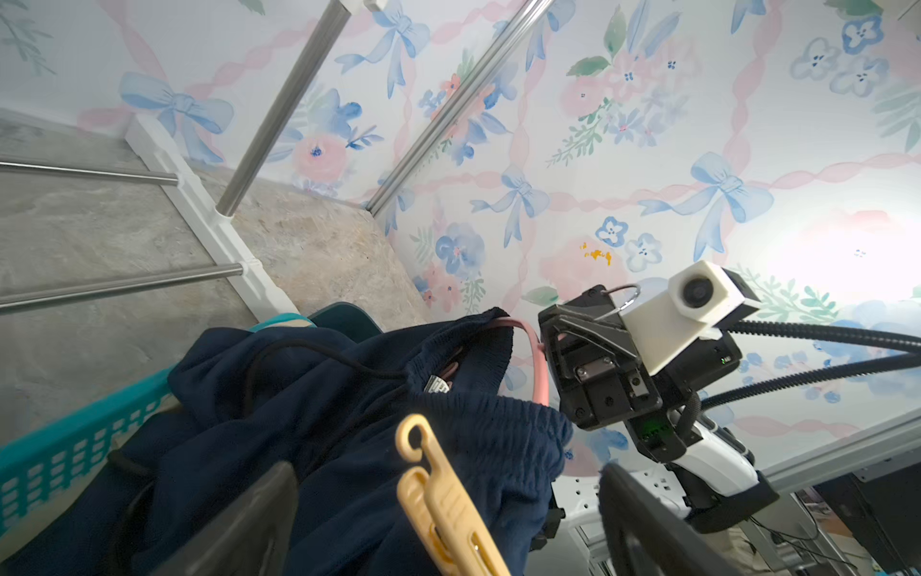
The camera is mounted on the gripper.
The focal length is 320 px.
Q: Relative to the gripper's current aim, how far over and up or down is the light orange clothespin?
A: 0.6 cm left / 1.6 cm down
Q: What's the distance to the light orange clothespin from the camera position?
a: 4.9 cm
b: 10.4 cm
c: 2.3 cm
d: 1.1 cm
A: b
